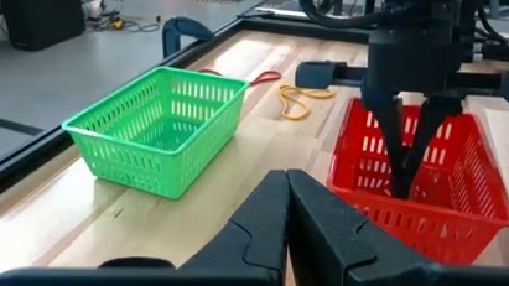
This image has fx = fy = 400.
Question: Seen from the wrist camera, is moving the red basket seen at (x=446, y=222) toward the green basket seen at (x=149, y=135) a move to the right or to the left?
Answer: Left

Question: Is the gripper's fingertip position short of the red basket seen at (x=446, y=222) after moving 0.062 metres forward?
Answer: Yes

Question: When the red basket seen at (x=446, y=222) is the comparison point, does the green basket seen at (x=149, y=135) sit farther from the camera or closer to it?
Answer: Farther

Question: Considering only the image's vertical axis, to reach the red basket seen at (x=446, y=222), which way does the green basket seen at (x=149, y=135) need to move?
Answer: Down

